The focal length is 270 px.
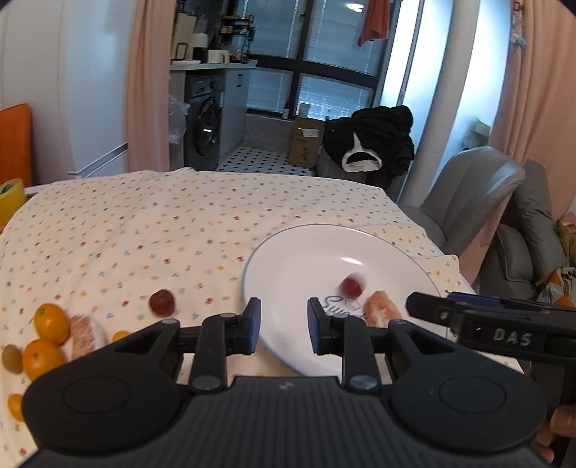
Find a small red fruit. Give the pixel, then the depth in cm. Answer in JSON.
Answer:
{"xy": [352, 284], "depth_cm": 27.5}

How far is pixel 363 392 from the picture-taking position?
0.186 feet

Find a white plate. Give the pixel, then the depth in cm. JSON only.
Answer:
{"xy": [298, 252], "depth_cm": 29.8}

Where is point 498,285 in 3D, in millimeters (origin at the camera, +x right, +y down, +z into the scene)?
(1002, 207, 958)

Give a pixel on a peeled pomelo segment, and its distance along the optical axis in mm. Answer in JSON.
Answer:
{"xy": [381, 313], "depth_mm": 242}

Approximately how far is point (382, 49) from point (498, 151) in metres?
1.869

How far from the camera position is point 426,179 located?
3.787ft

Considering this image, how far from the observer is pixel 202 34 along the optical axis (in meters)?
1.542

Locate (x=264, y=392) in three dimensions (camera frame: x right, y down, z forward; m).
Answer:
(-0.005, 0.036, 0.056)

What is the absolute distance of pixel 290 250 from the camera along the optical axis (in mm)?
293

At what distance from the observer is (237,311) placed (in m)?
0.249

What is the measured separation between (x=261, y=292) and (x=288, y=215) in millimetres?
181

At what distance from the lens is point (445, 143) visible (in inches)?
40.79

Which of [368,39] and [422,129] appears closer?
[422,129]

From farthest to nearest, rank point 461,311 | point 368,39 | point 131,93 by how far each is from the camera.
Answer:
point 368,39 > point 131,93 > point 461,311

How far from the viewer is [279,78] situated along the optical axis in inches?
93.49

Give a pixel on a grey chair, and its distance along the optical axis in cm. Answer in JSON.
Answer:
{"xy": [472, 194], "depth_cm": 89.4}

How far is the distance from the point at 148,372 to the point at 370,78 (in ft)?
9.248

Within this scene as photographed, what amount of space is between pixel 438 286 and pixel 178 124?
143.9 centimetres

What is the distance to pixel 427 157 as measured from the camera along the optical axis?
43.74 inches

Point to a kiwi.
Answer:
(12, 358)
